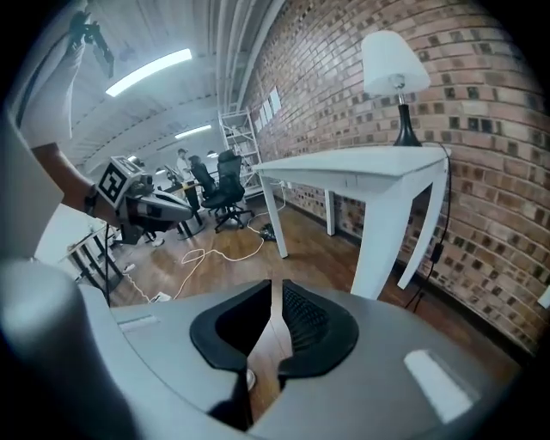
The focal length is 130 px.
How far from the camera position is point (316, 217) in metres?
1.432

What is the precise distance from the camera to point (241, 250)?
127.9cm

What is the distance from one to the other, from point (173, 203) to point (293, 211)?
1721 mm

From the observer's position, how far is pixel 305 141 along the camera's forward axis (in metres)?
1.129

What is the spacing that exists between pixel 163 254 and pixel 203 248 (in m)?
0.700

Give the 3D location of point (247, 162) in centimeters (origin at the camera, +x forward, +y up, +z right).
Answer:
(307.1, 134.8, -71.2)

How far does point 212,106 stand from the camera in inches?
121.30

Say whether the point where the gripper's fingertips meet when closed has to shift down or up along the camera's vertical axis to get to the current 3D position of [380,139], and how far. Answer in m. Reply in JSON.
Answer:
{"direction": "up", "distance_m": 0.465}

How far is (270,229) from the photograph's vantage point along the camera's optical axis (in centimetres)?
138.7

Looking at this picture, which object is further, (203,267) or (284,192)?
(284,192)

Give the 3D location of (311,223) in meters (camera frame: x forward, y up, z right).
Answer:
(1.465, -0.086, 0.408)

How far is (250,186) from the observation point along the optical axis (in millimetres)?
3493

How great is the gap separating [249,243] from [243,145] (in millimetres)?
2752

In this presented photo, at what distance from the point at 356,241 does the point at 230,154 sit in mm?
2001

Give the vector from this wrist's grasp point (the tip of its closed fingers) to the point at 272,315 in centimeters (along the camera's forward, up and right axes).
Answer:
(52.6, -51.5, -1.3)

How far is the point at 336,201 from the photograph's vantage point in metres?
1.050

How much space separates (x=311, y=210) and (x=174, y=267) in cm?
170.3

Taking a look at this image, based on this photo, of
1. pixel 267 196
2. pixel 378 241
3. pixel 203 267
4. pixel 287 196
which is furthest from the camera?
pixel 287 196

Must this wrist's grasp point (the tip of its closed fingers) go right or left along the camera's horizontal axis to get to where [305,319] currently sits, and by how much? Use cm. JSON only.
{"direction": "right", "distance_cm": 2.7}

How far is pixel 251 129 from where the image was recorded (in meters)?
2.391

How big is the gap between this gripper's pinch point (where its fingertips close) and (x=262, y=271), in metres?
0.944

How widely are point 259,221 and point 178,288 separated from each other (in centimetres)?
126.3

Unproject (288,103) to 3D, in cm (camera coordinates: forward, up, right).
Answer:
(109.4, 117.9, 12.5)

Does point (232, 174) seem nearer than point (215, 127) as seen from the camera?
Yes

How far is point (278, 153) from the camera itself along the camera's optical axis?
177.7cm

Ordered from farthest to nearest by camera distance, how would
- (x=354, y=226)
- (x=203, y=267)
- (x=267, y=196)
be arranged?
(x=203, y=267) → (x=354, y=226) → (x=267, y=196)

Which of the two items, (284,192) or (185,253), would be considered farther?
(284,192)
